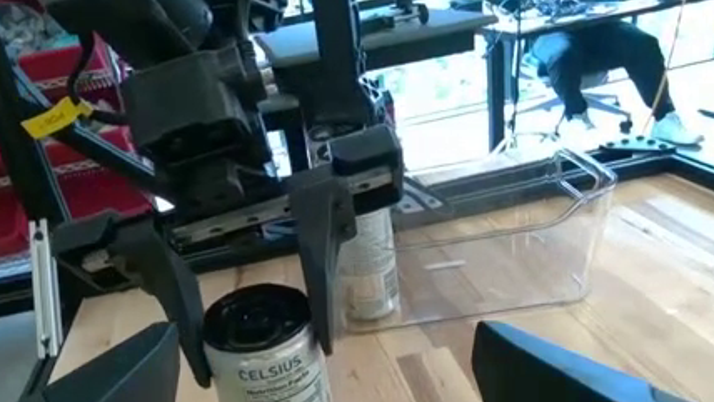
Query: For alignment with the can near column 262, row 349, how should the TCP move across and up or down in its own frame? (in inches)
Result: left 0.8, then down 2.7
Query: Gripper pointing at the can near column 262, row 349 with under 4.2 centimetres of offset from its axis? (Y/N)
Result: N
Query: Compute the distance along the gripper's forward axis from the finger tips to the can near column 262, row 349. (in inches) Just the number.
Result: 4.3
